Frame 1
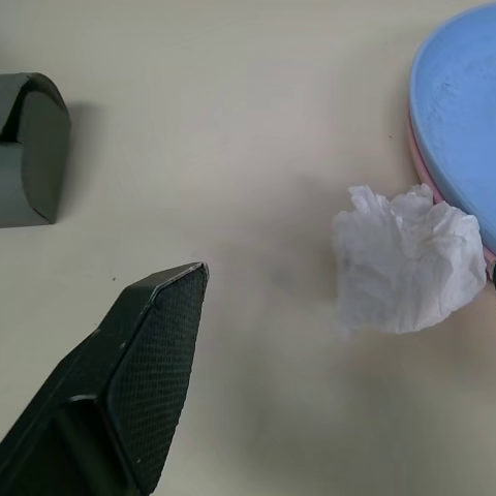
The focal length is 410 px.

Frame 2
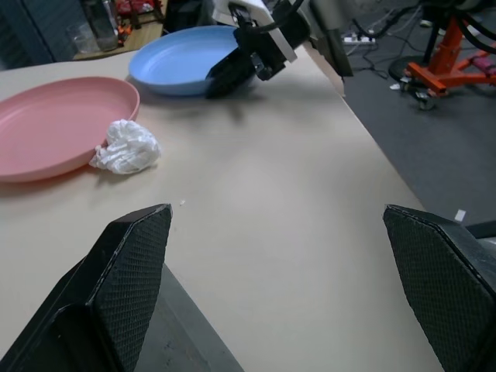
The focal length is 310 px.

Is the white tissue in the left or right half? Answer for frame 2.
left
